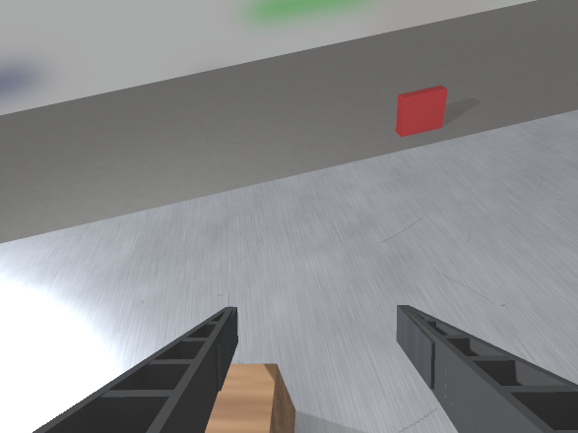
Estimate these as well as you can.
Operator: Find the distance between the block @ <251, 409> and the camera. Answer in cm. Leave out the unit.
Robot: 13.6
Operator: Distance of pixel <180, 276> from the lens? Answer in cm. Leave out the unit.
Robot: 28.1
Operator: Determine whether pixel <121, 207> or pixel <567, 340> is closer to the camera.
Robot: pixel <567, 340>
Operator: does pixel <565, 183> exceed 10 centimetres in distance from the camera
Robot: Yes
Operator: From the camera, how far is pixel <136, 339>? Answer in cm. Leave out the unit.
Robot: 24.0
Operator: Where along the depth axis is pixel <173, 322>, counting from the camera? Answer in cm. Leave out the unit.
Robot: 24.6
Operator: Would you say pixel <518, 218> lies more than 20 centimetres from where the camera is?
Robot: Yes
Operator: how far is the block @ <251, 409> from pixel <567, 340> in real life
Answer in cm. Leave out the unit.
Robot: 19.0
